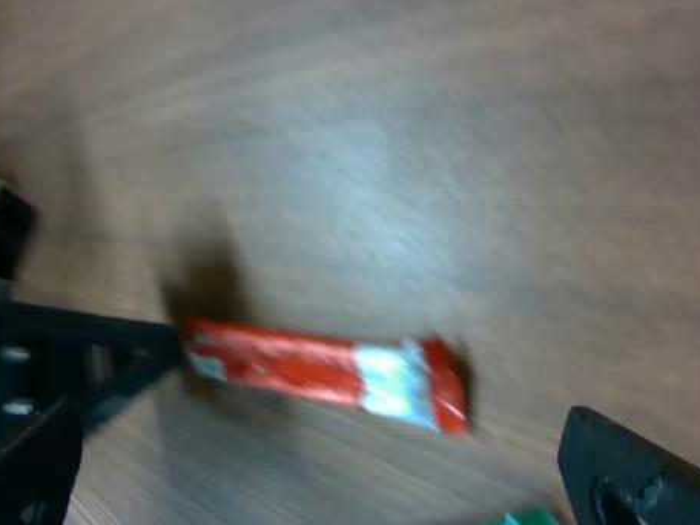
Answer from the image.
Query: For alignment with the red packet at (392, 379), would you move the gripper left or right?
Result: Right
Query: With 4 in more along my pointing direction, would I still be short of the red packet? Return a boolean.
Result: False
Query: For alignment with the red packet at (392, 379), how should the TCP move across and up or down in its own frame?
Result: Right 0.9 in, down 1.5 in
